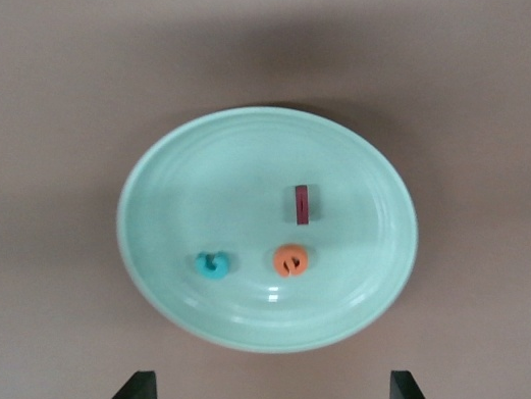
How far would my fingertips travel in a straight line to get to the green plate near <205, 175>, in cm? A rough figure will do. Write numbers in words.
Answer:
fourteen centimetres
